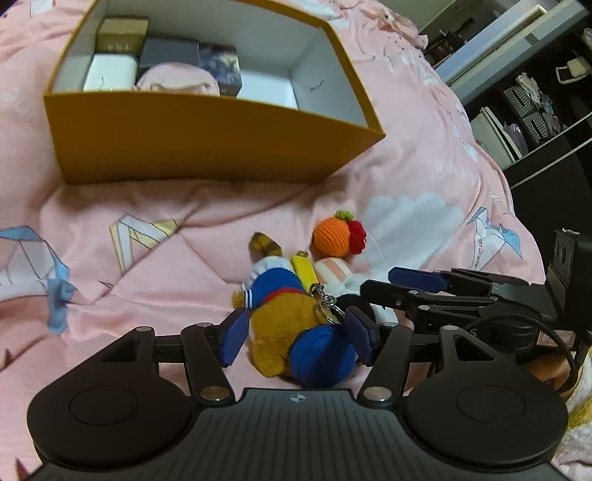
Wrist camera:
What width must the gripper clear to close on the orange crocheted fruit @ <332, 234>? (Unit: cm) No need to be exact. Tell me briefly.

For the orange crocheted fruit @ <332, 234>, the width is 4 centimetres.

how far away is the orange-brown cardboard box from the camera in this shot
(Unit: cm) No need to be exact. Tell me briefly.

The orange-brown cardboard box is at a depth of 20 centimetres.

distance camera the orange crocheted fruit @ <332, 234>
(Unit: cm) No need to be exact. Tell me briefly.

The range from the camera to the orange crocheted fruit @ <332, 234> is 28 centimetres.

